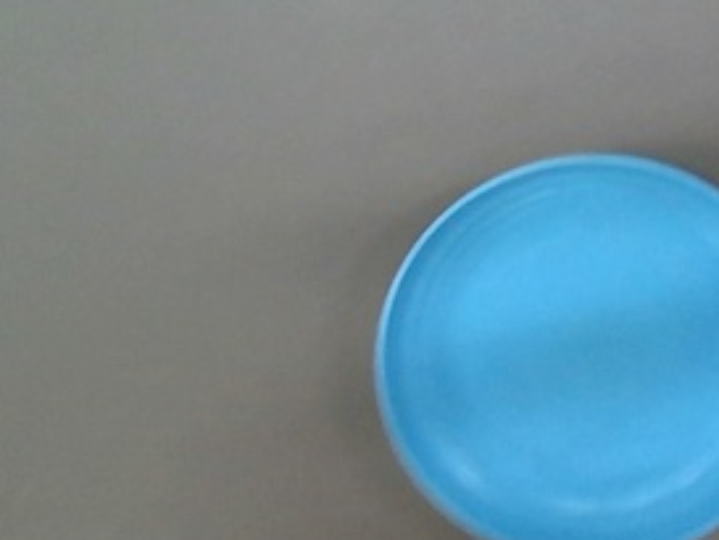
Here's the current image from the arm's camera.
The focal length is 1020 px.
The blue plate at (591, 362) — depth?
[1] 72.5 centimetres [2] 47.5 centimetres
2
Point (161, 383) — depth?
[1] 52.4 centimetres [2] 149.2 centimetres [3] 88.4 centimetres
1
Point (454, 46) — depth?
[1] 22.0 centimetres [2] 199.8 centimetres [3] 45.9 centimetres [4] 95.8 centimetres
3
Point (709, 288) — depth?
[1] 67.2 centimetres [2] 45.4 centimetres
2
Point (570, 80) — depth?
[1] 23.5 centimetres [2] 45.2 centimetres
2
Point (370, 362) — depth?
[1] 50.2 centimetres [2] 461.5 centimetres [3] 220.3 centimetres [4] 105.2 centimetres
1
